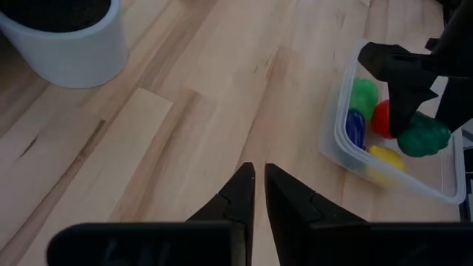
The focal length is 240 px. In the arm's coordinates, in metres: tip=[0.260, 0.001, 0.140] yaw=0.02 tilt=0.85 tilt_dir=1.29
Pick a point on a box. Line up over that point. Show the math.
Box: pixel (358, 159)
Going straight down, the gripper lands at: (201, 217)
Error right in the image ≈ 0.147 m
Error up in the image ≈ 0.054 m
Image right, in the arm's axes = (cos(yaw), sin(yaw)) = (cos(0.02), sin(0.02)) = (1.000, 0.020)
Image up, in the arm's axes = (-sin(yaw), cos(yaw)) = (-0.020, 1.000)
Move = error right × image right + error up × image up = 0.147 × (1.000, 0.020) + 0.054 × (-0.020, 1.000) = (0.146, 0.057) m
New position = tip + move = (0.260, 0.001) + (0.146, 0.057) = (0.406, 0.058) m
Length of the move = √(0.146² + 0.057²) = 0.157 m
Lined up before the move (within 0.02 m)? 0.157 ≥ 0.02, so no
